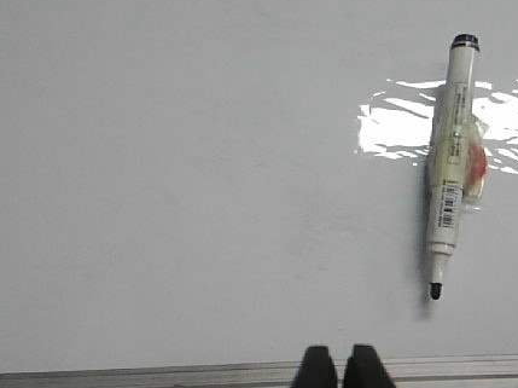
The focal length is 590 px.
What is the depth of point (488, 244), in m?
0.309
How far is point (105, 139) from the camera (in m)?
0.327
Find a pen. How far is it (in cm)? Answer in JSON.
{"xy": [449, 157], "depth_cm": 29.7}
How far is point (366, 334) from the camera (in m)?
0.294
